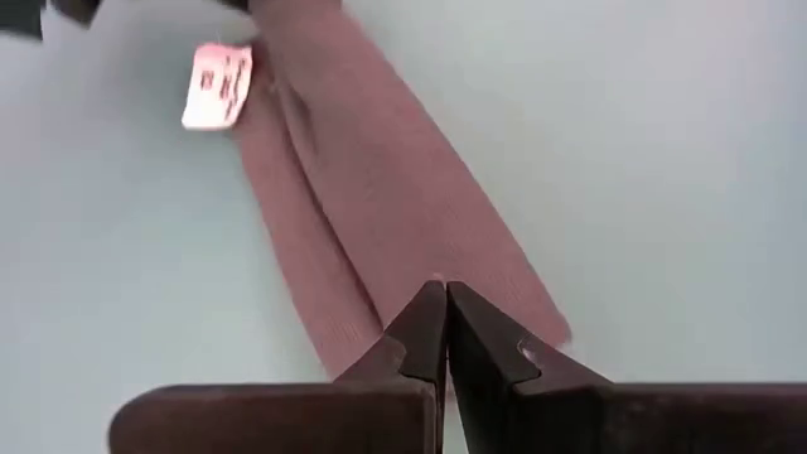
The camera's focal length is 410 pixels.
How long is the tag seen at (x=222, y=63), as best you can tell, in meters?
About 0.045 m
